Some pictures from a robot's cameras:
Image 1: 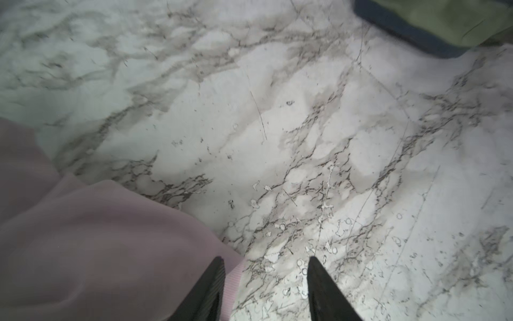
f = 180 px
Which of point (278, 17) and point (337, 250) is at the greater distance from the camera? point (278, 17)
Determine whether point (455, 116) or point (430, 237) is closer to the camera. point (430, 237)
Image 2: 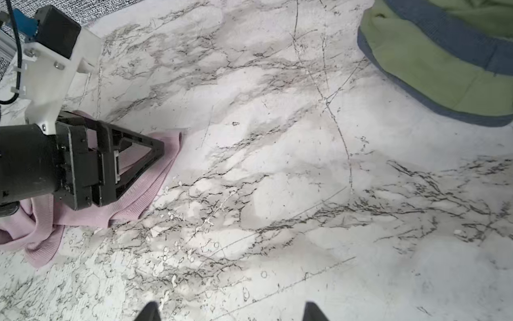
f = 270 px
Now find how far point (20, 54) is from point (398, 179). 313 mm
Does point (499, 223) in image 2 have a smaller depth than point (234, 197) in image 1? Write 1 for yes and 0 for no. 0
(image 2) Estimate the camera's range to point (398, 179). 230 mm
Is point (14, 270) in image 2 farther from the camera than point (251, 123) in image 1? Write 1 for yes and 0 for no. 1
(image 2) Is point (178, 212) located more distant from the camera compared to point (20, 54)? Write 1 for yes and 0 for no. 1
